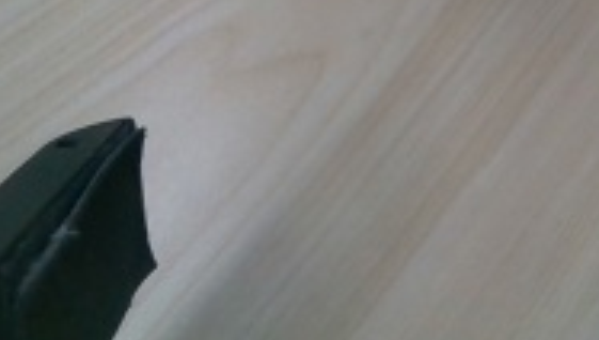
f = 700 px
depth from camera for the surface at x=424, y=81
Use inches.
~7 in
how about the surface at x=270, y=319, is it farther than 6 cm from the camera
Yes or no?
Yes
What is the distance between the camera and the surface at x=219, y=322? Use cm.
~14 cm
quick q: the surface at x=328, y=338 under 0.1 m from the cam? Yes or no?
No
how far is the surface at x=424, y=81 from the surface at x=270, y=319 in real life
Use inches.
~3 in
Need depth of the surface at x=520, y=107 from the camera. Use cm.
~18 cm
